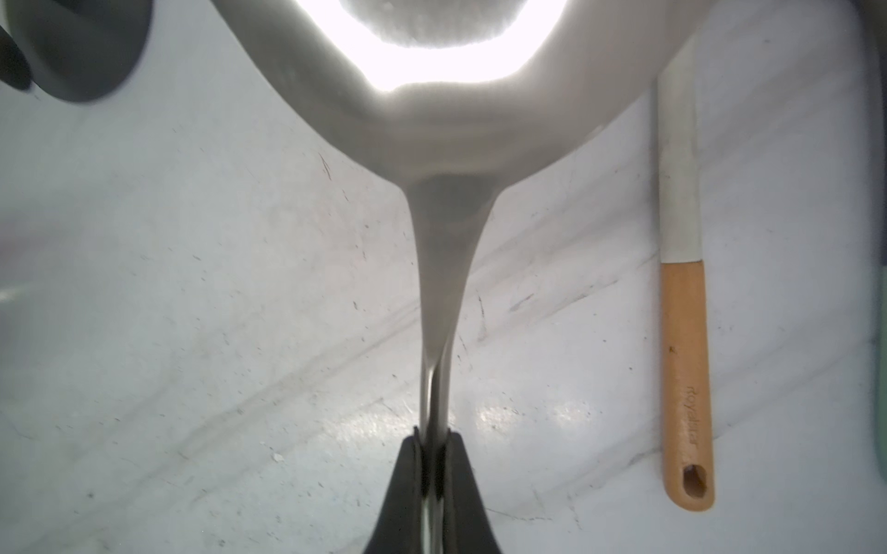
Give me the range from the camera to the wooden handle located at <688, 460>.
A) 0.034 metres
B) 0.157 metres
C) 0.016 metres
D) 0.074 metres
B
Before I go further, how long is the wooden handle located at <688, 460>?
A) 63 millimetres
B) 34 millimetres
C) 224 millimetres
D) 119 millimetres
D
